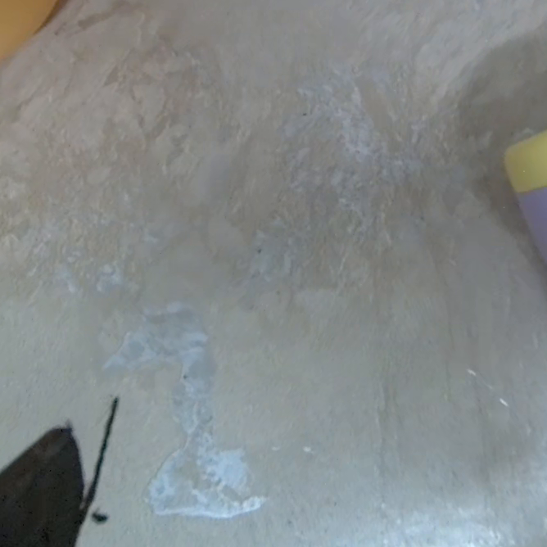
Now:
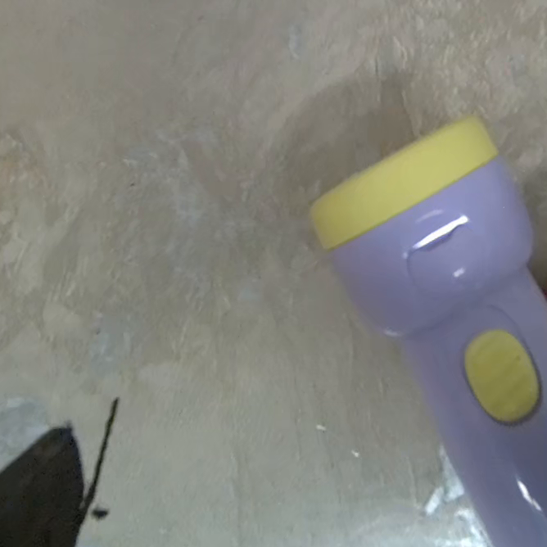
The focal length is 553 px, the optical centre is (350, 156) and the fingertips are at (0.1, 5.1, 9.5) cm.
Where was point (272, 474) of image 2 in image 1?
[419, 410]
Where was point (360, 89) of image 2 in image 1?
[541, 47]
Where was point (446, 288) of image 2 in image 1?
out of view
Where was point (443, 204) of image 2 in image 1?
out of view
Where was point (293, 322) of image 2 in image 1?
[452, 266]
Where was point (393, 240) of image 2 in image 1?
out of view
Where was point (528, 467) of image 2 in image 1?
out of view
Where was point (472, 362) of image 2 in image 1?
out of view
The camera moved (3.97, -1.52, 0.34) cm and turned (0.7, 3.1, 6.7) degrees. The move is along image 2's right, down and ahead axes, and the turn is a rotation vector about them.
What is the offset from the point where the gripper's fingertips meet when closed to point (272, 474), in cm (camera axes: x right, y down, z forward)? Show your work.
In image 1: (419, 410)
Lens distortion: small
Corrected for the turn = (419, 410) rotated by (-0.7, -3.1, -6.7) degrees = (419, 408)
Disparity in x = 419 - 272 = 147 px
Pixels from centre = 419 - 350 = 69 px
Depth = (focal length * move right - pixels from centre * move ahead) / disparity = (553 * 3.97 - 69 * 0.34) / 147 = (2195.41 - 23.46) / 147 = 2171.95 / 147 = 14.8 cm
Right of the camera ~ -2.1 cm
Down from the camera ~ 8.0 cm
Offset = (right, down, depth) - fingertips = (-2.1, 8.0, 14.8) - (0.1, 5.1, 9.5) = (-2.2, 2.9, 5.3) cm
Between the fingers? no
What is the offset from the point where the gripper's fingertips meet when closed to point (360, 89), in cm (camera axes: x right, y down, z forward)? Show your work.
In image 1: (541, 47)
Lens distortion: small
Corrected for the turn = (541, 47) rotated by (-0.7, -3.1, -6.7) degrees = (494, 36)
Disparity in x = 494 - 360 = 134 px
Pixels from centre = 494 - 350 = 144 px
Depth = (focal length * move right - pixels from centre * move ahead) / disparity = (553 * 3.97 - 144 * 0.34) / 134 = (2195.41 - 48.96) / 134 = 2146.45 / 134 = 16.0 cm
Right of the camera = (x - centre x) * depth / focal length = (360 - 350) * 16.0 / 553 = 0.3 cm
Down from the camera = (y - centre y) * depth / focal length = (89 - 156) * 16.0 / 553 = -1.9 cm
Offset = (right, down, depth) - fingertips = (0.3, -1.9, 16.0) - (0.1, 5.1, 9.5) = (0.2, -7.0, 6.5) cm
Between the fingers? no
